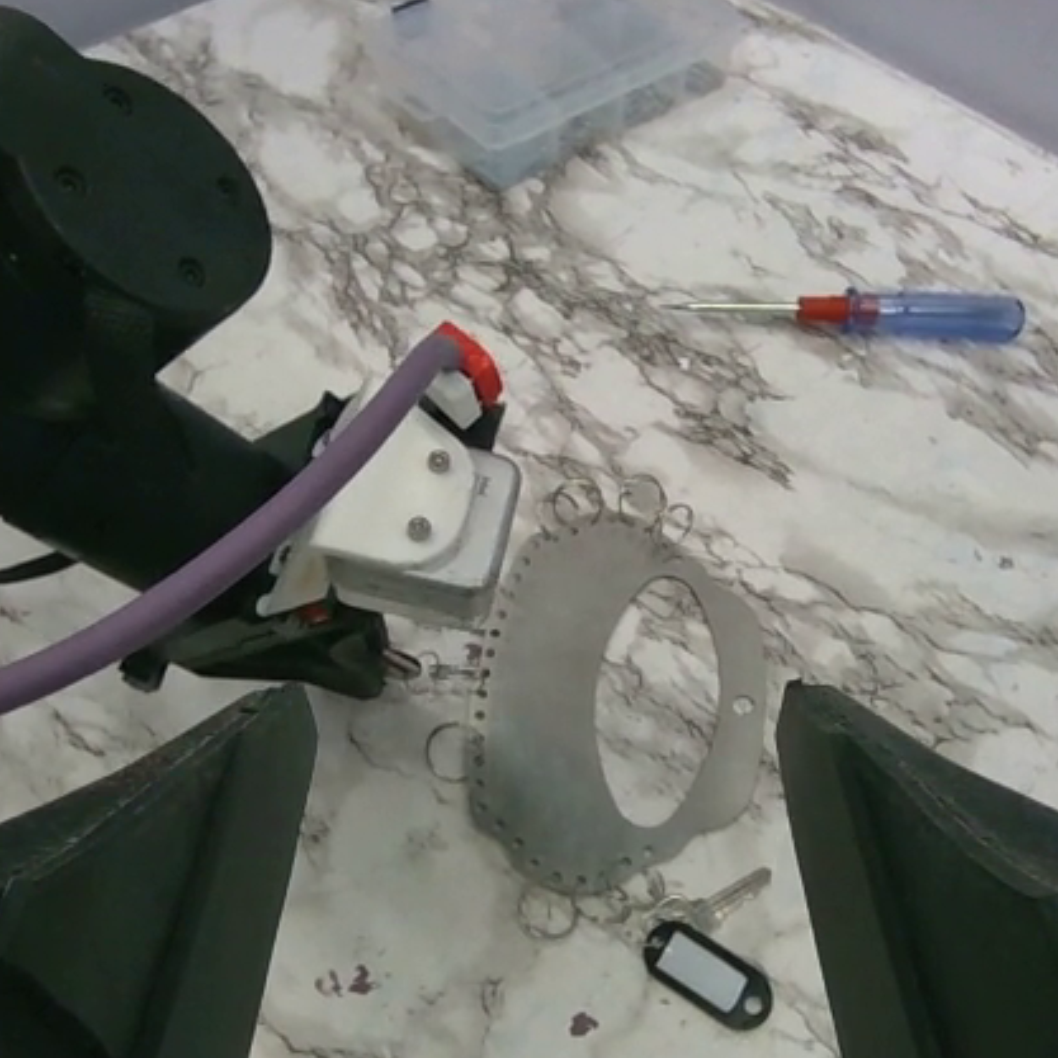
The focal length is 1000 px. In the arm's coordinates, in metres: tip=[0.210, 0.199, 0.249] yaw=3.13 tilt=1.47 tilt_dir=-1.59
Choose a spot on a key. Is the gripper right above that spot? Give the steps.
Key: pixel (704, 914)
Spot straight below the gripper: (534, 1018)
Error right in the picture ~ 0.062 m
Error up in the picture ~ 0.036 m
Picture right, in the arm's axes = (cos(yaw), sin(yaw)) = (cos(3.13), sin(3.13)) = (-1.000, 0.012)
Picture up, in the arm's axes = (-sin(yaw), cos(yaw)) = (-0.012, -1.000)
Move = error right * picture right + error up * picture up = 0.062 * (-1.000, 0.012) + 0.036 * (-0.012, -1.000) = (-0.062, -0.035) m
Target = tip + move = (0.210, 0.199) + (-0.062, -0.035) = (0.148, 0.164) m
Distance to move = sqrt((-0.062)**2 + (-0.035)**2) = 0.071 m
Lined up (within 0.02 m)? 0.071 >= 0.02, so no
